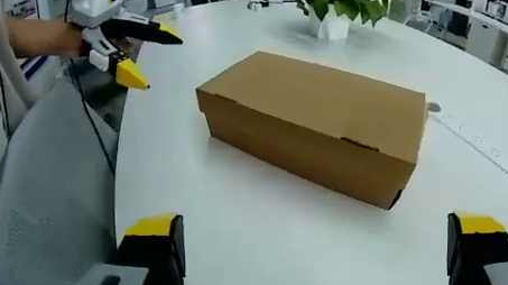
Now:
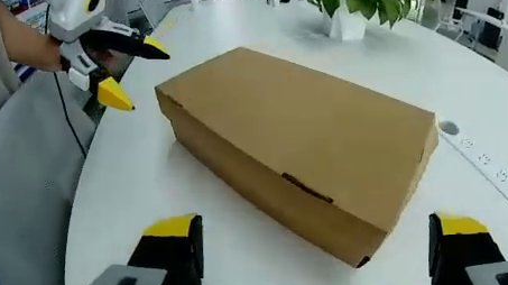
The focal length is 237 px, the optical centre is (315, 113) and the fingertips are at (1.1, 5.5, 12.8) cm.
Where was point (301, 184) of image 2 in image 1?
[354, 142]
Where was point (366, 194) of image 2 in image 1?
[395, 144]
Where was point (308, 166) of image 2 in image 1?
[354, 131]
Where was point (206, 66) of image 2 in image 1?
[235, 68]
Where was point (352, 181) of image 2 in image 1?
[383, 136]
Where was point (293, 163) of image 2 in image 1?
[342, 129]
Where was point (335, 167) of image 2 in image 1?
[371, 130]
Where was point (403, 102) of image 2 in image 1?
[400, 87]
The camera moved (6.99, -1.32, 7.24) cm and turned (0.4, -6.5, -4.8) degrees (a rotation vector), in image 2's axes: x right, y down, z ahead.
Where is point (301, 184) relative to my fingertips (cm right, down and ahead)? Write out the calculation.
Same point in image 1: (354, 142)
Lens distortion: small
Without the rotation = (354, 142) rotated by (-0.4, 6.5, 4.8) degrees = (380, 149)
Parallax in x = 380 - 301 = 79 px
Pixels from centre = 380 - 315 = 65 px
Depth = (focal length * move right - pixels from centre * move ahead) / parallax = (237 * 6.99 - 65 * 7.24) / 79 = (1656.63 - 470.6) / 79 = 1186.03 / 79 = 15.0 cm
Right of the camera: about -0.9 cm
Down from the camera: about 4.7 cm
From the fingertips = (right, down, depth) - fingertips = (-0.9, 4.7, 15.0) - (1.1, 5.5, 12.8) = (-2.0, -0.8, 2.2) cm
Between the fingers? no
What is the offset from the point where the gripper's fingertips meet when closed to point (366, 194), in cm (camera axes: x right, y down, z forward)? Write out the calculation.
Same point in image 1: (395, 144)
Lens distortion: small
Without the rotation = (395, 144) rotated by (-0.4, 6.5, 4.8) degrees = (423, 155)
Parallax in x = 423 - 366 = 57 px
Pixels from centre = 423 - 315 = 108 px
Depth = (focal length * move right - pixels from centre * move ahead) / parallax = (237 * 6.99 - 108 * 7.24) / 57 = (1656.63 - 781.92) / 57 = 874.71 / 57 = 15.3 cm
Right of the camera: about 3.5 cm
Down from the camera: about 5.6 cm
From the fingertips = (right, down, depth) - fingertips = (3.5, 5.6, 15.3) - (1.1, 5.5, 12.8) = (2.4, 0.1, 2.5) cm
Between the fingers? no
